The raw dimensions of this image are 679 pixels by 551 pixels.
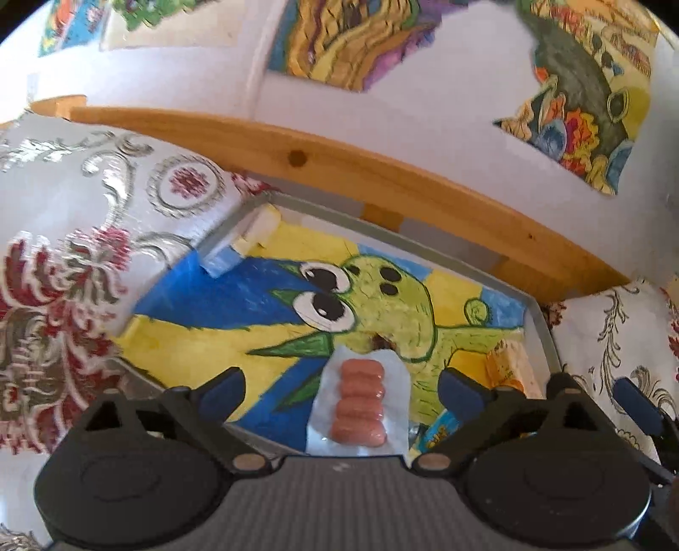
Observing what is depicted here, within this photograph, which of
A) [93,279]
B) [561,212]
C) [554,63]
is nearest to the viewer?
[93,279]

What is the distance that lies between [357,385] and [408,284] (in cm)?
15.7

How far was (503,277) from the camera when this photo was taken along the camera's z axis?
358 mm

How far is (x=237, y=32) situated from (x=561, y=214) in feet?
1.657

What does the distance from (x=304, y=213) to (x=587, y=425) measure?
32.4 centimetres

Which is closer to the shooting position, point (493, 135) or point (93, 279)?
point (93, 279)

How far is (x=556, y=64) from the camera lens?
25.1 cm

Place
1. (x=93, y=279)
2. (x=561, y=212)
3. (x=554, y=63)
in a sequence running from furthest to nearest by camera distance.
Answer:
(x=561, y=212), (x=554, y=63), (x=93, y=279)

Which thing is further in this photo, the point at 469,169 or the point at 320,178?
the point at 469,169

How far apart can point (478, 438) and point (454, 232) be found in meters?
0.305

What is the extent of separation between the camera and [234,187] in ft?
0.929

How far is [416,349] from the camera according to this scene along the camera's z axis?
27.0cm

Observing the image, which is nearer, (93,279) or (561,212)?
(93,279)

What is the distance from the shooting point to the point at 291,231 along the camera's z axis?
33.3cm

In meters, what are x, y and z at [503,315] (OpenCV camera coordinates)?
(0.189, 0.025, 0.334)

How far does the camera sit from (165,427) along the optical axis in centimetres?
7.7

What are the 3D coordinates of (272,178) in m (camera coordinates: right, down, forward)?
(-0.076, -0.126, 0.320)

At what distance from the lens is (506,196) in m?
0.366

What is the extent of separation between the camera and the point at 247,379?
20.5 cm

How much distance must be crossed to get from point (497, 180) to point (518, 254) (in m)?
0.103

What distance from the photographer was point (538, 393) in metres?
0.215

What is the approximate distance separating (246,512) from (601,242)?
1.830ft

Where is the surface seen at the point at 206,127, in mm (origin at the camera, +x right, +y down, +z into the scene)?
(-150, -185, 289)
